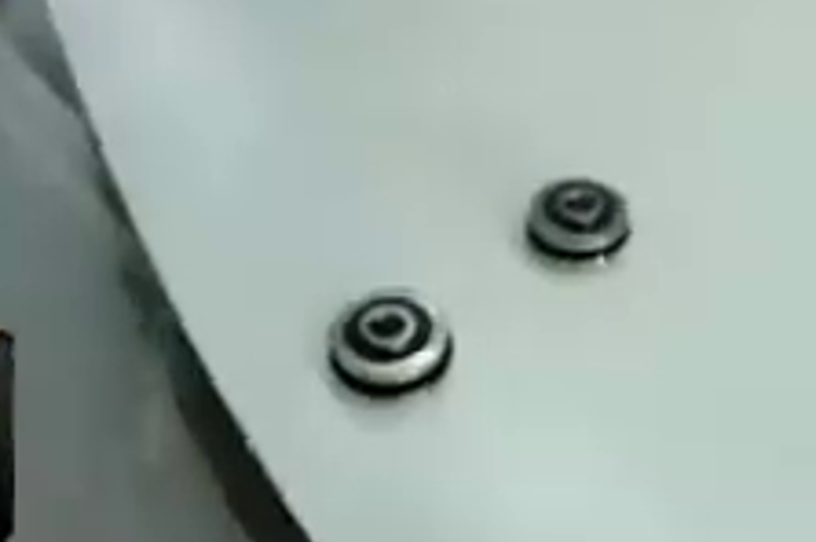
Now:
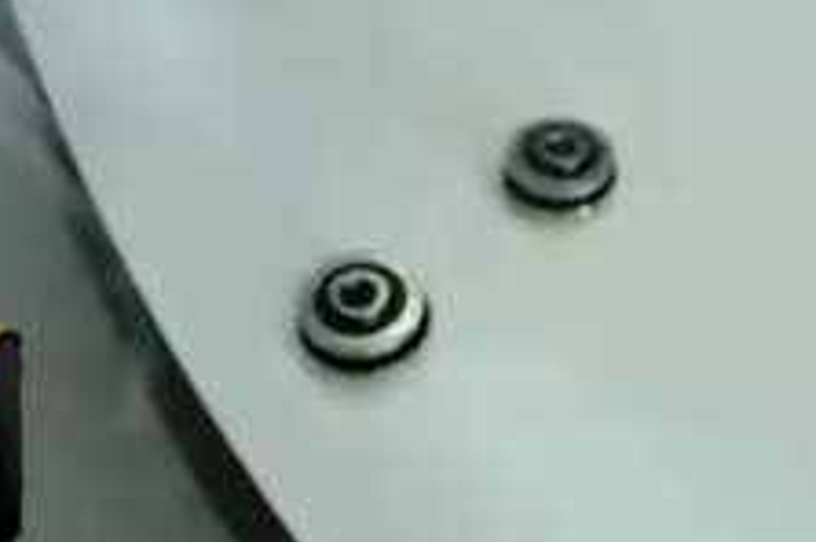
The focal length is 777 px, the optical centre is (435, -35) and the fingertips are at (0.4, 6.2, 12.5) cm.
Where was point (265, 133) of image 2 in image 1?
[301, 178]
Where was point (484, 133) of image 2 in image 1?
[509, 189]
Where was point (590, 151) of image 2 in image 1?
[607, 208]
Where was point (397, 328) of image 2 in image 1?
[422, 358]
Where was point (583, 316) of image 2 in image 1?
[598, 357]
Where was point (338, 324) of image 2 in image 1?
[367, 352]
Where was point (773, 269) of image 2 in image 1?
[782, 317]
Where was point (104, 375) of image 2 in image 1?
[137, 399]
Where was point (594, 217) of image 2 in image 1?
[611, 268]
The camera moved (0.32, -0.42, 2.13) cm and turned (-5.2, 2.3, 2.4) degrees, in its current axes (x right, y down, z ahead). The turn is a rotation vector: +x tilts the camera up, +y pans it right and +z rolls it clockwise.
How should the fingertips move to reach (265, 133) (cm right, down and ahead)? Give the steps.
In image 1: (301, 178)
Lens distortion: too large to triangulate
Estimated depth: about 33.4 cm
Right of the camera: about -7.6 cm
Down from the camera: about 7.5 cm
Offset = (right, down, depth) - fingertips = (-7.6, 7.5, 33.4) - (0.4, 6.2, 12.5) = (-8.0, 1.3, 20.9) cm
Between the fingers? no
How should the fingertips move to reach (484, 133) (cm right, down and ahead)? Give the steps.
In image 1: (509, 189)
Lens distortion: too large to triangulate
Estimated depth: about 33.1 cm
Right of the camera = (x - centre x) * depth / focal length = (484 - 435) * 33.1 / 777 = 2.1 cm
Down from the camera = (y - centre y) * depth / focal length = (133 - (-35)) * 33.1 / 777 = 7.2 cm
Offset = (right, down, depth) - fingertips = (2.1, 7.2, 33.1) - (0.4, 6.2, 12.5) = (1.7, 1.0, 20.6) cm
Between the fingers? no
